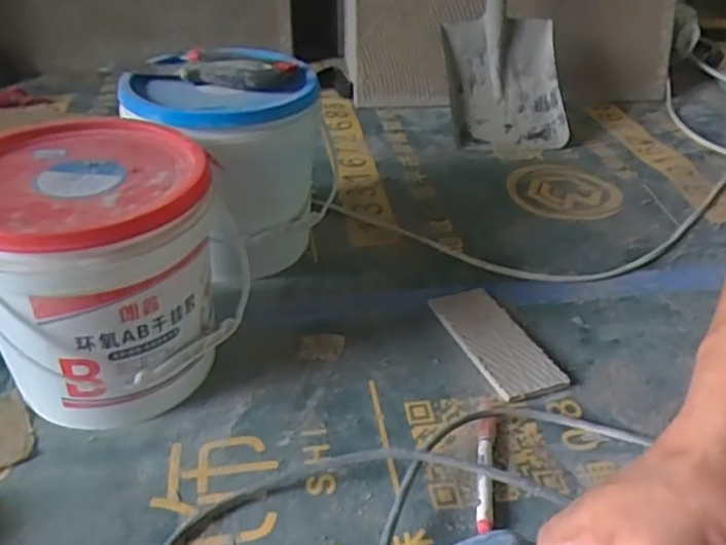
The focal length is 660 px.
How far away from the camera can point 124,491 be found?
1.695ft

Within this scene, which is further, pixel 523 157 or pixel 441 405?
pixel 523 157

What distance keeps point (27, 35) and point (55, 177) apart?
76.6 centimetres

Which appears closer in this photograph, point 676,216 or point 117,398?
point 117,398

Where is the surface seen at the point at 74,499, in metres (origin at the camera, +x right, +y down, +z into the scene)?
(-0.221, 0.173, 0.503)

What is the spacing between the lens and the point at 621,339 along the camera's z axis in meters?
0.692

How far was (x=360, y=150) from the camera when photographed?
100.5 cm

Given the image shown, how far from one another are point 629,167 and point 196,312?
2.470 ft

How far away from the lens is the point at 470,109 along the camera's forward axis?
1.080 meters

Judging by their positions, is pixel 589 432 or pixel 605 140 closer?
pixel 589 432

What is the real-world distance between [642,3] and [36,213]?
1.135 m

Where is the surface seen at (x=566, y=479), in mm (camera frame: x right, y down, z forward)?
(167, 170, 541)

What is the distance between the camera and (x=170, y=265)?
0.501 metres

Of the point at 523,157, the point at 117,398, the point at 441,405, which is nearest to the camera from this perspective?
the point at 117,398

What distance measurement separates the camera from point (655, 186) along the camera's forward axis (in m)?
0.963

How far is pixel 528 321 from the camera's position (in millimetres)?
707

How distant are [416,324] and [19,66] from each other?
2.951 ft

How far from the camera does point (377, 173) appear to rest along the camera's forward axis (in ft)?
3.143

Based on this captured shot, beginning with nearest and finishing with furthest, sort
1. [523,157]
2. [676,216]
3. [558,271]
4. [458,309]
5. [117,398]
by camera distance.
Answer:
[117,398] < [458,309] < [558,271] < [676,216] < [523,157]

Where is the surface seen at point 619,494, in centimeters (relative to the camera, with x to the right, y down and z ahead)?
(10.1, 8.7, 25.8)

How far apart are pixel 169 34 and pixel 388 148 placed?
1.507 feet

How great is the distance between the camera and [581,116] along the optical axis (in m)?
1.207

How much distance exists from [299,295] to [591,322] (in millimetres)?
318
